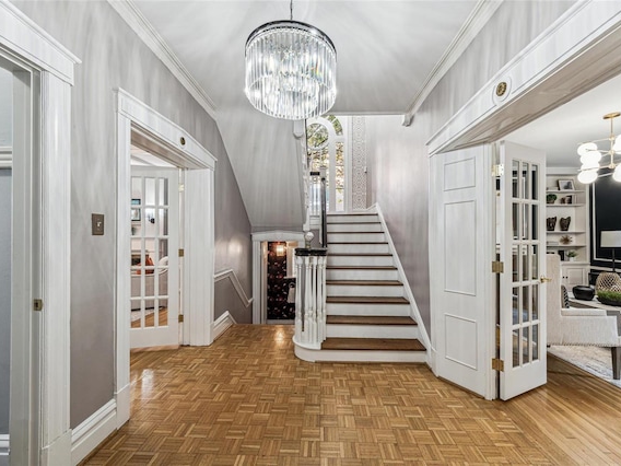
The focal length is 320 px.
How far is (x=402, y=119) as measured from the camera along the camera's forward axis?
13.4ft

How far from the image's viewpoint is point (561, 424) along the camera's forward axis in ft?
7.07

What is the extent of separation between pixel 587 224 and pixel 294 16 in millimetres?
7320

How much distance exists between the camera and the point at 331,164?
8075mm

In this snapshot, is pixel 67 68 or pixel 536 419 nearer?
pixel 67 68

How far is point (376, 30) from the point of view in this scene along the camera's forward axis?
88.0 inches

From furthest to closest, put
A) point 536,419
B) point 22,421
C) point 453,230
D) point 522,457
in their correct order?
point 453,230 > point 536,419 > point 522,457 > point 22,421

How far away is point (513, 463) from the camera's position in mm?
1790

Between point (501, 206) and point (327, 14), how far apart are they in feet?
6.18

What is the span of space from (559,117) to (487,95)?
2785 millimetres

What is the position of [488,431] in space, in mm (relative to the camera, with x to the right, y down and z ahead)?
(1172, 1307, 2082)

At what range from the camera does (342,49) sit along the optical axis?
2.48 metres

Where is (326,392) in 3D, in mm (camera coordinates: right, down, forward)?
(132, 1292, 2601)

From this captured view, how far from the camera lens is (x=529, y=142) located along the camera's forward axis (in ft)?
16.5

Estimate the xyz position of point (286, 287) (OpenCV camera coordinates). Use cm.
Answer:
(-62, 146, 865)

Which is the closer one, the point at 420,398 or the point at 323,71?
the point at 323,71

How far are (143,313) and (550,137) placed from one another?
236 inches

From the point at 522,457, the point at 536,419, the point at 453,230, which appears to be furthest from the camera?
the point at 453,230

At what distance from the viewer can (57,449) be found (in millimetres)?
1604

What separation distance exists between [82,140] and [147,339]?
2.46m

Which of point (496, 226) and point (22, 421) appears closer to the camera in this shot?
point (22, 421)

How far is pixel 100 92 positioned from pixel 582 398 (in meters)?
4.09

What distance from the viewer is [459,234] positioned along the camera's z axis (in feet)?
8.89
